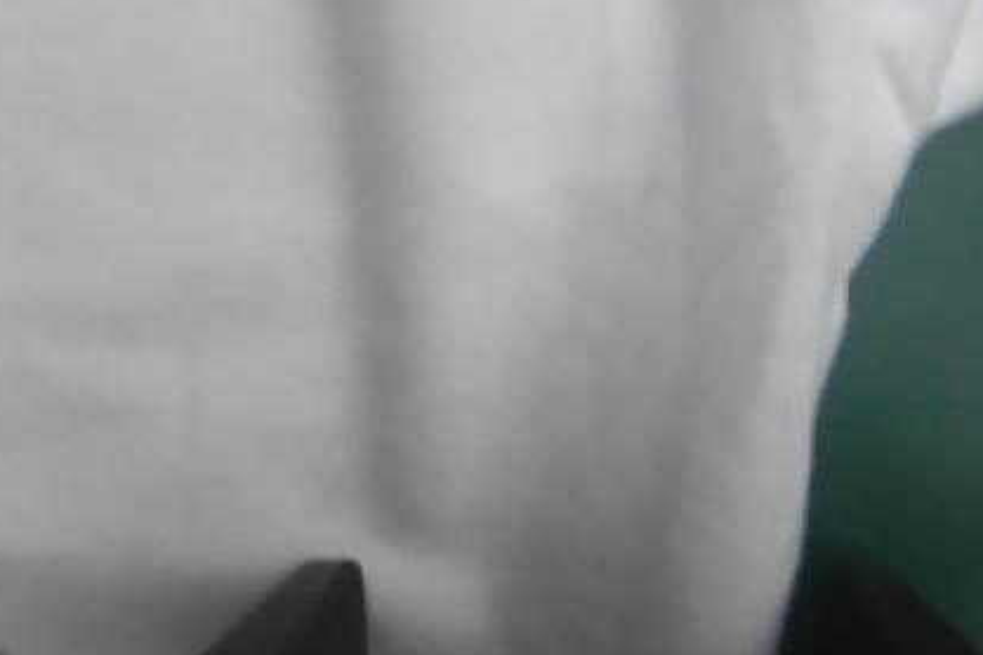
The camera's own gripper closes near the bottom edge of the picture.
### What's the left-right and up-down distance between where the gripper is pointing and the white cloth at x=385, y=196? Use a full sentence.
Getting the TCP in line with the white cloth at x=385, y=196 takes 2.1 centimetres to the left and 4.5 centimetres up.

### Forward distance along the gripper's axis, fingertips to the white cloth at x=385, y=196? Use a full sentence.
The gripper's remaining advance to be level with the white cloth at x=385, y=196 is 1.2 centimetres.

